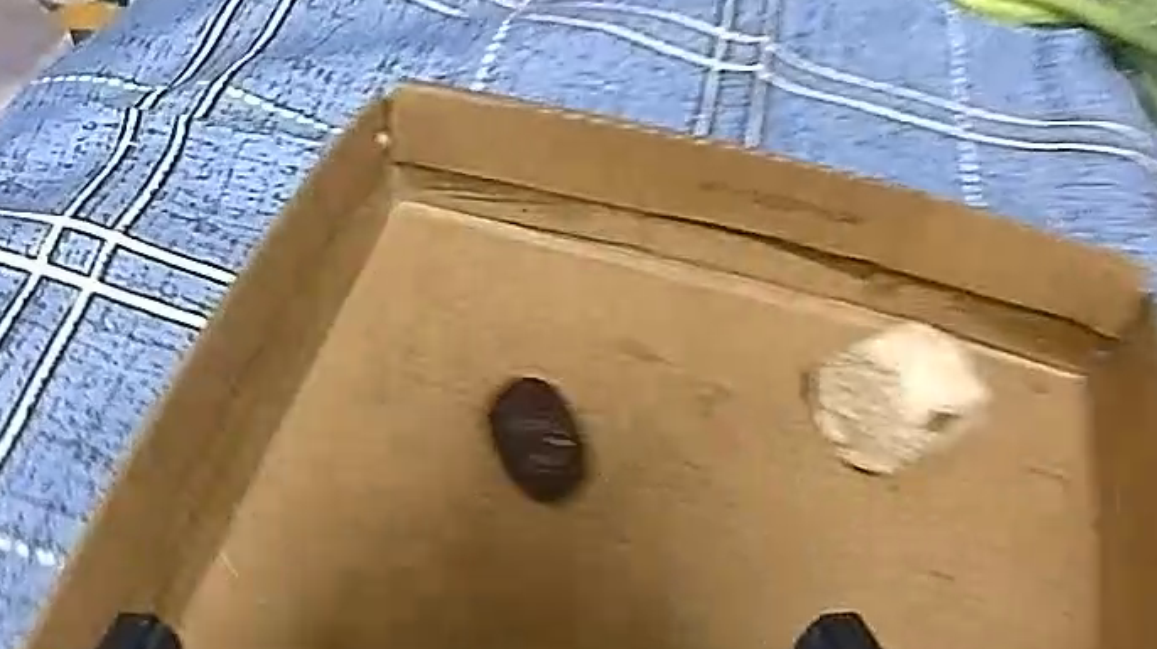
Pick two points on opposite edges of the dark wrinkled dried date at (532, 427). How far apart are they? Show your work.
Real span ≈ 2.7 cm
Endpoints: (516, 381), (559, 501)
Apparent span = √((559 - 516)² + (501 - 381)²) = 127 px
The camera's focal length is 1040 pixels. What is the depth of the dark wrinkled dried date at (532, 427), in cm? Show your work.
Distance = focal length × real span / apparent span = 1040 × 2.7 / 127 = 22.1 cm
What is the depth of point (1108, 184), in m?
0.289
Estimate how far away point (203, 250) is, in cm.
26.0
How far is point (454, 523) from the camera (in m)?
0.215
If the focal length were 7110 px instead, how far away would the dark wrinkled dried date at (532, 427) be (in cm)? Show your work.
Distance = focal length × real span / apparent span = 7110 × 2.7 / 127 = 151.2 cm
